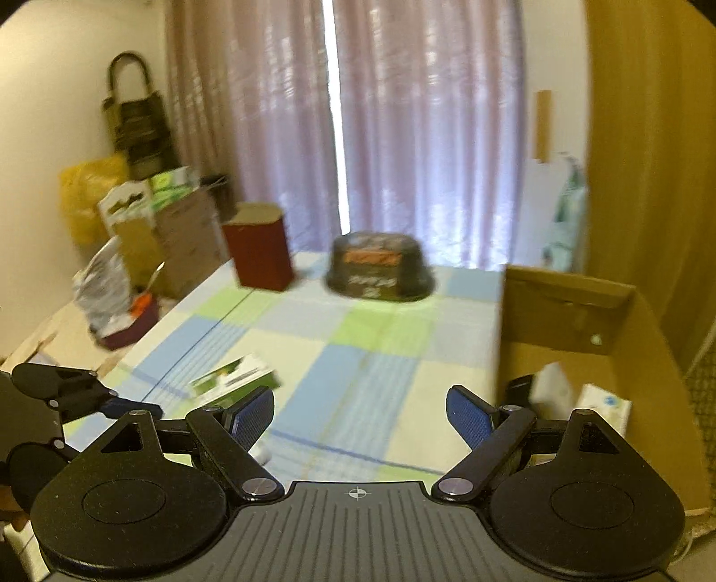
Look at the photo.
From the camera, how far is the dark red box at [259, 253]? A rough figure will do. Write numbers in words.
fifty-nine centimetres
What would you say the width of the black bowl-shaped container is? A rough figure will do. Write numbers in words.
thirteen centimetres
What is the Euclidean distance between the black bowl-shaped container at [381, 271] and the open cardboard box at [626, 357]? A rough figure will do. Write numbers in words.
forty-two centimetres
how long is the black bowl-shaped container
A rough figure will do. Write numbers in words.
nineteen centimetres
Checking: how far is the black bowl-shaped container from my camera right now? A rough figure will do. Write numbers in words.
fifty-six centimetres
